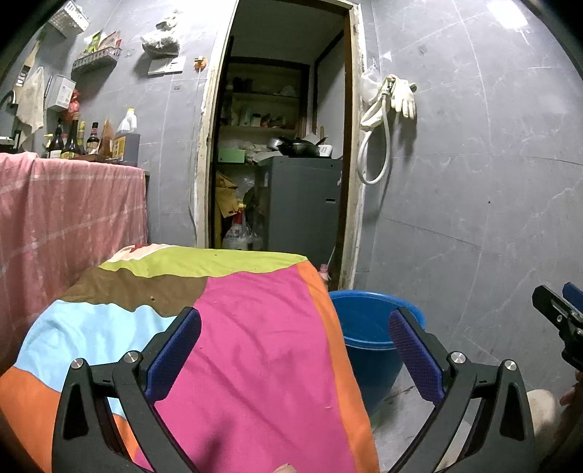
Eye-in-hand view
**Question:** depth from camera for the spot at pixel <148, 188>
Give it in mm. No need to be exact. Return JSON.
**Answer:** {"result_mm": 760}

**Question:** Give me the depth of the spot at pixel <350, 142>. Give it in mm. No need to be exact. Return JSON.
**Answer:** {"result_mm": 1014}

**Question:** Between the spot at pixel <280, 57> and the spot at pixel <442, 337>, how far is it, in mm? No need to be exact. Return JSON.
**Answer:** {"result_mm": 2623}

